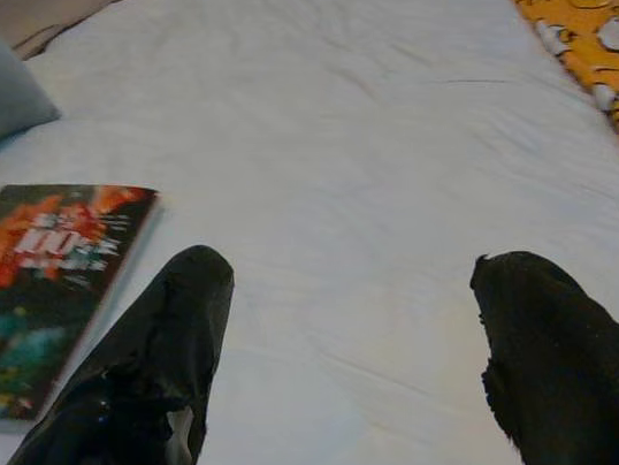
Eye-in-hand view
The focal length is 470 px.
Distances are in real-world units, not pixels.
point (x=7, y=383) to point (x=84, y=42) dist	55.9 centimetres
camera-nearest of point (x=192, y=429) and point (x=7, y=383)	Point (x=192, y=429)
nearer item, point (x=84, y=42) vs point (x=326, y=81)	Point (x=326, y=81)
